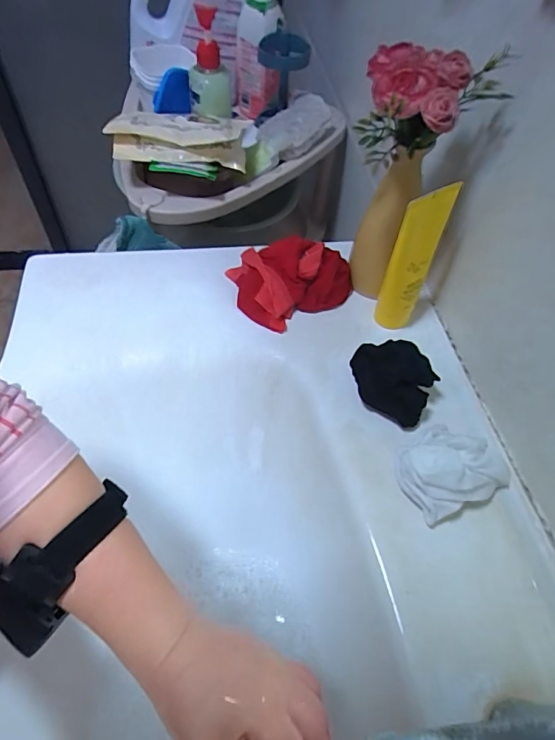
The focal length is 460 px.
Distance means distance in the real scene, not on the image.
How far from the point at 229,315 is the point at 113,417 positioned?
16.0 cm

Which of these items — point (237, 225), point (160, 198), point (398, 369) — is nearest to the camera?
point (398, 369)

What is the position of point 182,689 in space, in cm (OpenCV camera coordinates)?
(-5.4, 18.1, 25.9)

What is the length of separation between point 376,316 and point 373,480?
0.590ft

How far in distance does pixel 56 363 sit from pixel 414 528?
36.6cm

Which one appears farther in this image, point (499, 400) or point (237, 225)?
point (237, 225)

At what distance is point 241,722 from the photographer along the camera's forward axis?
25.3 centimetres

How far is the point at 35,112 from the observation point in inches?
52.24

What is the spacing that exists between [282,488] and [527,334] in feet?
0.851

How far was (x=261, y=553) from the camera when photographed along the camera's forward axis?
18.01 inches

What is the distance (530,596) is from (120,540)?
299 mm

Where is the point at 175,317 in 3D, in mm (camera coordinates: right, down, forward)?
(-108, -56, 483)

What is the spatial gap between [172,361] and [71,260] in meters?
0.184

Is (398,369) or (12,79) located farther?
(12,79)

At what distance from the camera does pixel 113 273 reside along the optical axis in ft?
1.674

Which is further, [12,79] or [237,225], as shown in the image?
[12,79]

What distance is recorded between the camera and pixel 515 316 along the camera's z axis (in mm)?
382

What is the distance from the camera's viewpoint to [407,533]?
38.0 centimetres

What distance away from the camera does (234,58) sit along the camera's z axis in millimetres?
754

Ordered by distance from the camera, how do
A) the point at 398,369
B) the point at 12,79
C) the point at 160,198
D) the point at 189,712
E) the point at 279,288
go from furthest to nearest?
the point at 12,79, the point at 160,198, the point at 279,288, the point at 398,369, the point at 189,712

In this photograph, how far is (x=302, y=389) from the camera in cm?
46.1

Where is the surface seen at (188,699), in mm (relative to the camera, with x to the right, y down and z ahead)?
(-50, 185, 257)

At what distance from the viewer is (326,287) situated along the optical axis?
0.489 m
